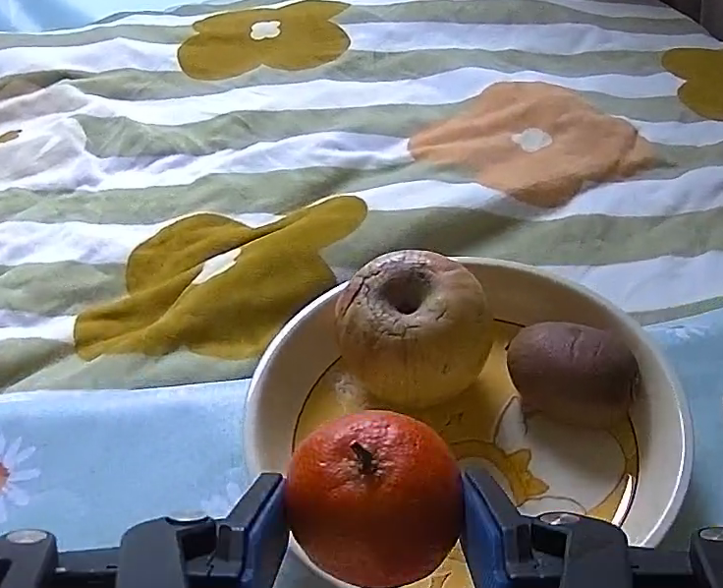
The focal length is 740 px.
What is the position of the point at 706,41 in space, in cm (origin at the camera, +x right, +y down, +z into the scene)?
(57.5, -42.8, 108.0)

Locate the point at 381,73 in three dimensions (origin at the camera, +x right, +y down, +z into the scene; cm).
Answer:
(2.7, -30.6, 98.4)

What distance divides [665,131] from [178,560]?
2.999 feet

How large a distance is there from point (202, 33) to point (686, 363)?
94.6 centimetres

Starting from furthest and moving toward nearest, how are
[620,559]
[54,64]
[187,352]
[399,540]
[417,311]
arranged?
[54,64]
[187,352]
[417,311]
[399,540]
[620,559]

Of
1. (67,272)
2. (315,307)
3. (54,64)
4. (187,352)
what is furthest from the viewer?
(54,64)

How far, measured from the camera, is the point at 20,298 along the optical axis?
71.2 cm

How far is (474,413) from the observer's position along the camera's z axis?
0.346 meters

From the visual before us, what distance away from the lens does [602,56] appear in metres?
1.030

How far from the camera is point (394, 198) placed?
2.457 ft

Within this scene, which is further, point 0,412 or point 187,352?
point 187,352

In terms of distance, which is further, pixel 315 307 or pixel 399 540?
pixel 315 307

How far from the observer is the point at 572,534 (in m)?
0.101

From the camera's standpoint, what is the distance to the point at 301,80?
978 mm

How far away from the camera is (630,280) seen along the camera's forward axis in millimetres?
673

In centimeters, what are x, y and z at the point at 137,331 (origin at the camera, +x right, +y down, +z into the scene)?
(-20.5, 3.3, 64.7)

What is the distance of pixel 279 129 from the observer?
0.898 m

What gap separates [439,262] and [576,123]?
2.009 ft

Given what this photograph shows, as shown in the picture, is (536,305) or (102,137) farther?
(102,137)

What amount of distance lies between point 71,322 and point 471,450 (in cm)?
48.2

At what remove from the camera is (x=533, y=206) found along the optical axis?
75.5 cm

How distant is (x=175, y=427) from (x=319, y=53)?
0.785 m

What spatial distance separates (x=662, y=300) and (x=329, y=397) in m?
0.423
